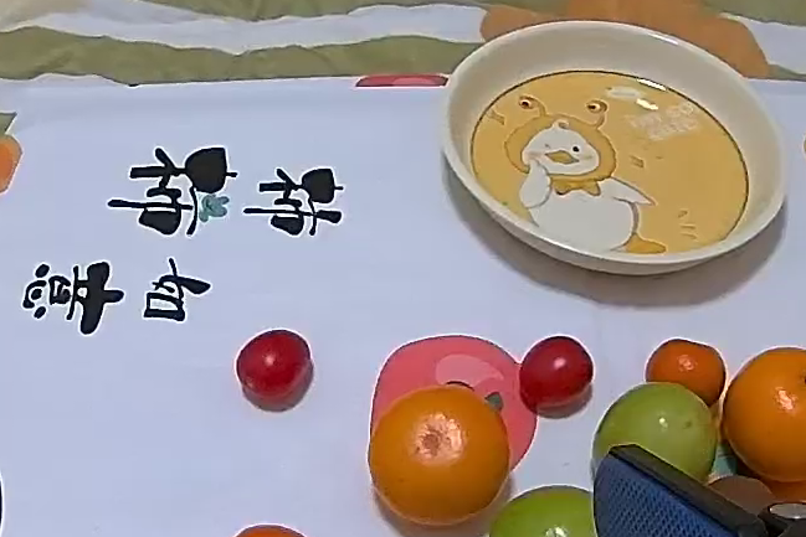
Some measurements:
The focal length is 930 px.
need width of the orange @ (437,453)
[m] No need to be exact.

0.06 m

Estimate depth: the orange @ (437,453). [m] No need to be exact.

0.35 m

